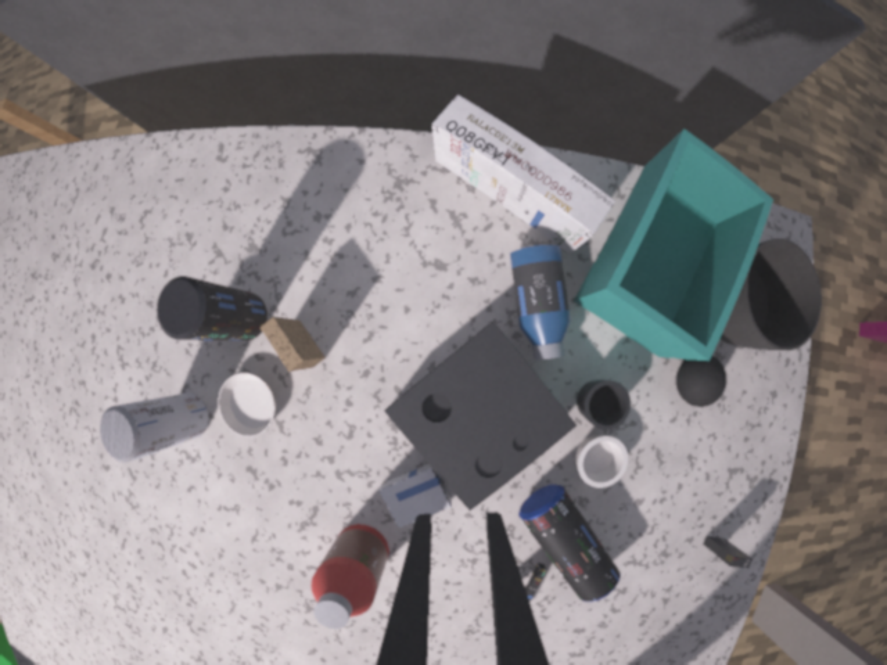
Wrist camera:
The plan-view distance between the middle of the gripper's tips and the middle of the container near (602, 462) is 0.163 m.
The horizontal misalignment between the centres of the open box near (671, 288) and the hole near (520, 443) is 0.239 m.
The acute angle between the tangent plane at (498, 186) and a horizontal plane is 90°.
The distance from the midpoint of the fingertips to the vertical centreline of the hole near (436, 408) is 0.020 m.
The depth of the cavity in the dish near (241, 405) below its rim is 0.015 m.
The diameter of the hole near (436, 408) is 0.027 m.
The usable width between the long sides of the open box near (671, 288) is 0.097 m.
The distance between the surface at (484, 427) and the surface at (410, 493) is 0.105 m.
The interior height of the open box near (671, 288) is 0.095 m.
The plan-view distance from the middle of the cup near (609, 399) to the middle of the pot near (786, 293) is 0.209 m.
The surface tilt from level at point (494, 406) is 0°.
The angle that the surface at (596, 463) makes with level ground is 1°.
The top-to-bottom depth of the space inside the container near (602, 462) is 0.024 m.
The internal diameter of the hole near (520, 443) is 0.014 m.
